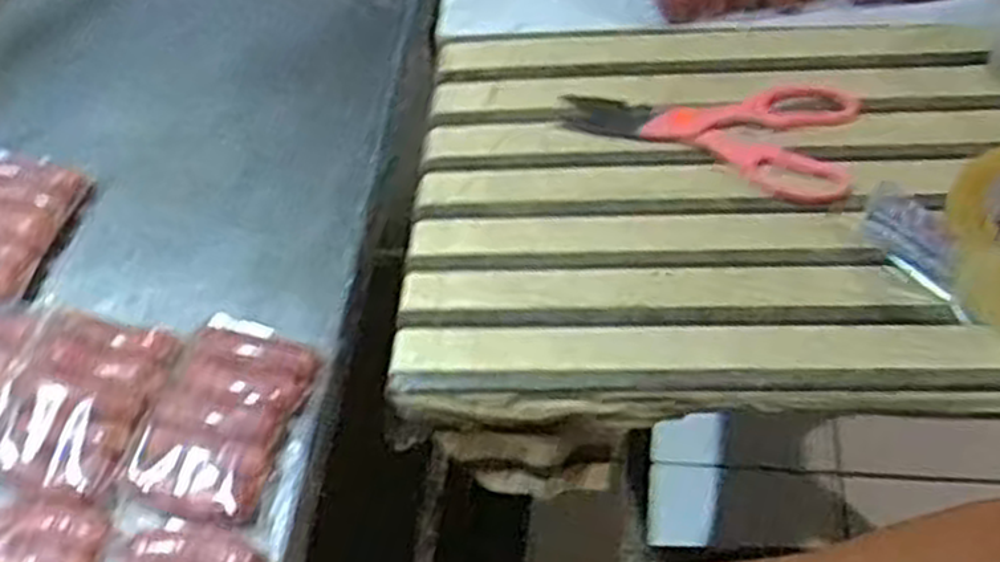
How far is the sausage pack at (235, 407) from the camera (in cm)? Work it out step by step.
Edges: (265, 327), (177, 516)
Actual span across the view ~ 13.3 cm
Span in the image = sqrt((265 - 177)**2 + (516 - 327)**2) = 208 px
Focal length ~ 1050 px
Depth = focal length * actual span / span in the image = 1050 * 13.3 / 208 = 67.1 cm
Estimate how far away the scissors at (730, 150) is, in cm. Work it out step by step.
Edges: (562, 116), (856, 116)
Actual span across the view ~ 20.3 cm
Span in the image = 856 - 562 = 294 px
Depth = focal length * actual span / span in the image = 1050 * 20.3 / 294 = 72.5 cm
